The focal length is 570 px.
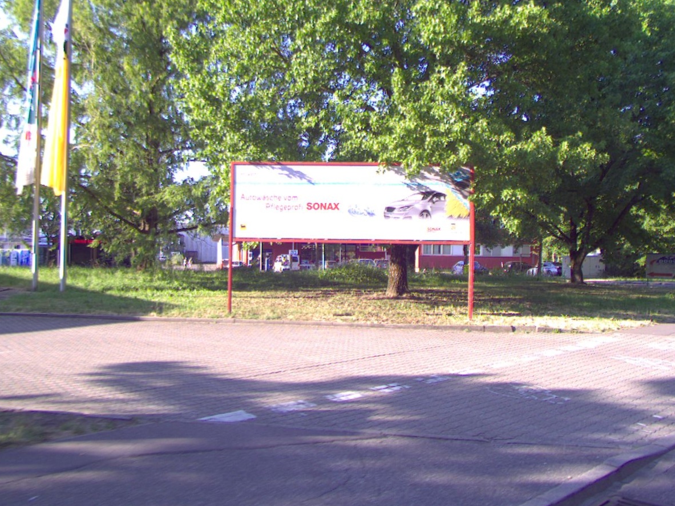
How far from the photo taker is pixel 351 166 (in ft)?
39.4

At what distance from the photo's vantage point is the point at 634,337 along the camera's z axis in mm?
10684

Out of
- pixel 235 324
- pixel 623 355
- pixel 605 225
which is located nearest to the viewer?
pixel 623 355

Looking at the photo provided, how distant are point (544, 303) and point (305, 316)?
6.85 m

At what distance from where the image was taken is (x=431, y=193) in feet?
39.4

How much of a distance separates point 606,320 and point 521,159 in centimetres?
368

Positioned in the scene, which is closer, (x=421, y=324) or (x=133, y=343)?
(x=133, y=343)

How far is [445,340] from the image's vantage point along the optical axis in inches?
380

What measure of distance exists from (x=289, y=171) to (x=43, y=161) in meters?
7.51

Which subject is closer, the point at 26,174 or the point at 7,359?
the point at 7,359

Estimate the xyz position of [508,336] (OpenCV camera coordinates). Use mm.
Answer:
(3033, 1443, 10300)

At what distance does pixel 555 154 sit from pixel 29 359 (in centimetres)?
955

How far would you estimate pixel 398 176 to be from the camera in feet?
39.4

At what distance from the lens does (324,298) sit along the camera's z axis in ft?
49.8

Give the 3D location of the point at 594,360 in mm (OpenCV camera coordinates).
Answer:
(3713, 1493, 8446)

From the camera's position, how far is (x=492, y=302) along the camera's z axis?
49.8ft

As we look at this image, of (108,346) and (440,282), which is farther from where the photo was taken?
(440,282)

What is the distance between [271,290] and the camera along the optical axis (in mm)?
17016

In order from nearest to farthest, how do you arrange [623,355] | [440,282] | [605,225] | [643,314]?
[623,355] → [643,314] → [440,282] → [605,225]

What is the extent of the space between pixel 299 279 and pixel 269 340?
1075cm

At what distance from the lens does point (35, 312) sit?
11.5m

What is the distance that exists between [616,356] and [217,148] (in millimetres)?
8429

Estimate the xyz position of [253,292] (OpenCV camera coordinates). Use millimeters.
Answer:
(-2413, 1079, 15921)
